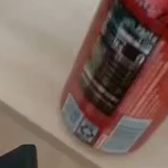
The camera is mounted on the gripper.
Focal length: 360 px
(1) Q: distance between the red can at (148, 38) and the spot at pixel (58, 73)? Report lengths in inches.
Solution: ~4.8 inches
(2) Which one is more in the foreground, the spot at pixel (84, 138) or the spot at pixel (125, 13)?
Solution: the spot at pixel (125, 13)
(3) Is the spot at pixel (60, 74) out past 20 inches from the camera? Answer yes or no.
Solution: no
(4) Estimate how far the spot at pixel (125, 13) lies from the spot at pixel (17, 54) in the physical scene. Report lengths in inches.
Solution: ~4.9 inches
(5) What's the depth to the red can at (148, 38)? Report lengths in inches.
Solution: ~6.0 inches
